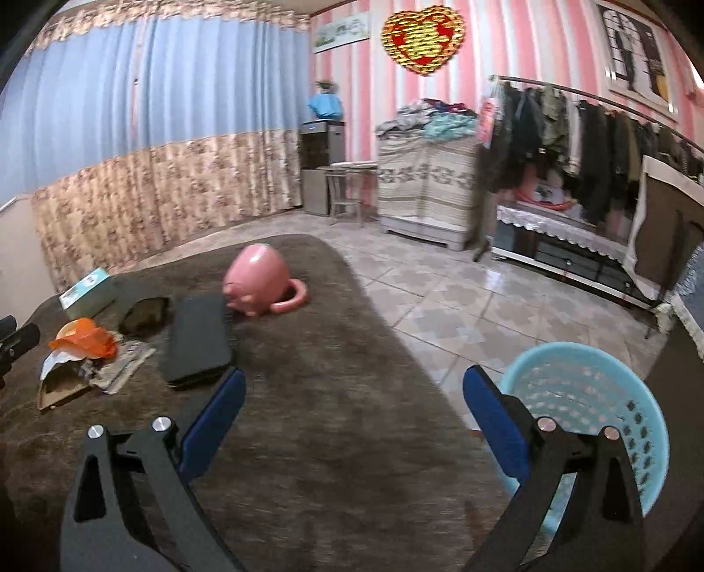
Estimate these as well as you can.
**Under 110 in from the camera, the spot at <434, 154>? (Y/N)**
Y

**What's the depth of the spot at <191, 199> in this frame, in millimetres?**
2060

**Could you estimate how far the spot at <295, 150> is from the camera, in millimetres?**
2656

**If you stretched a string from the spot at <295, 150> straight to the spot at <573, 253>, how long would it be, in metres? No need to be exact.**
2.79

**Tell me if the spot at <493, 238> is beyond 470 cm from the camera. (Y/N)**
N

